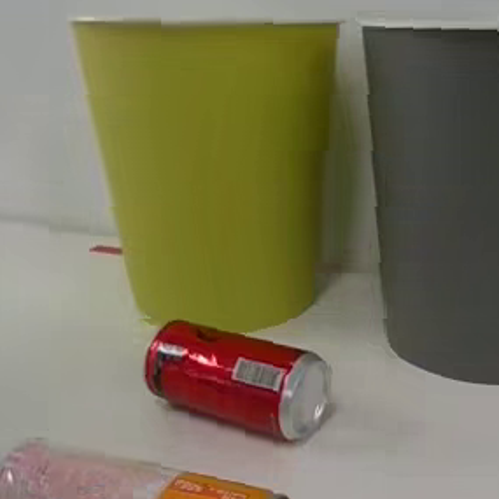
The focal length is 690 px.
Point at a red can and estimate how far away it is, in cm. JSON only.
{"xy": [277, 391], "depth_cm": 38.0}
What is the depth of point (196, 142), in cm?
46.6
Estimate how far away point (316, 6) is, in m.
0.570
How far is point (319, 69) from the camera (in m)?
0.491
